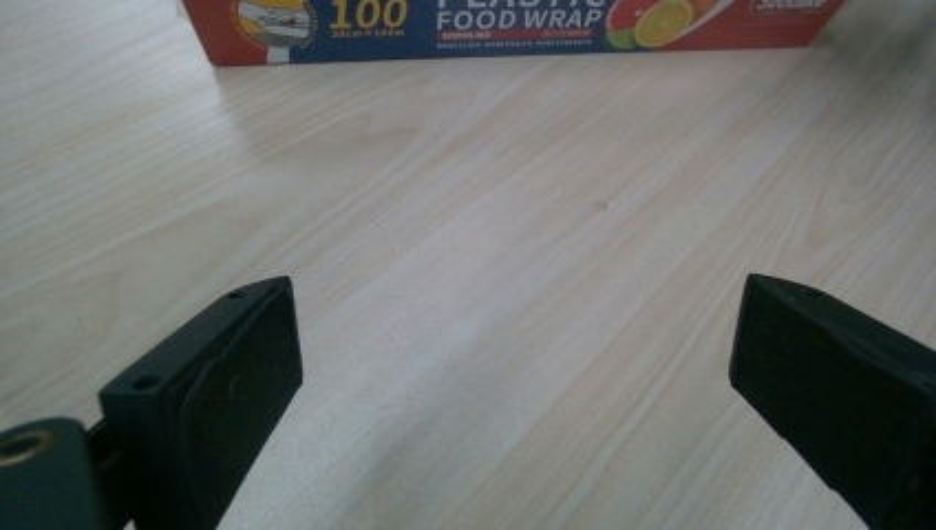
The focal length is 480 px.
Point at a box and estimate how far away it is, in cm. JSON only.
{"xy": [254, 32], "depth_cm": 21.9}
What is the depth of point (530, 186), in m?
0.216
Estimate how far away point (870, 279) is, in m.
0.212
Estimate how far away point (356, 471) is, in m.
0.155
